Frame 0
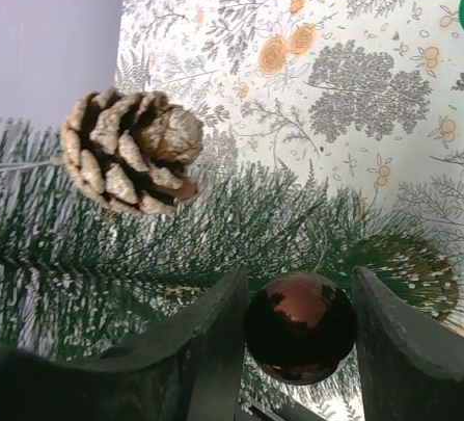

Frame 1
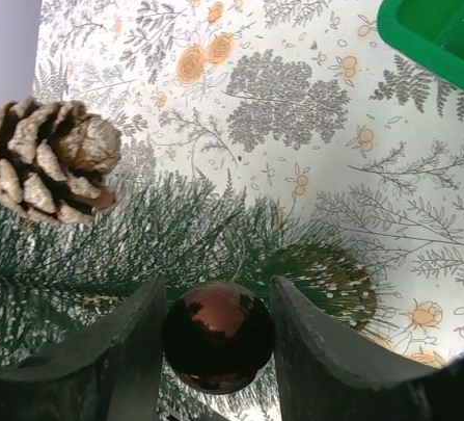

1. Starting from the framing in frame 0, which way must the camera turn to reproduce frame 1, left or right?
right
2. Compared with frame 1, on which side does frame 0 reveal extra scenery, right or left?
left
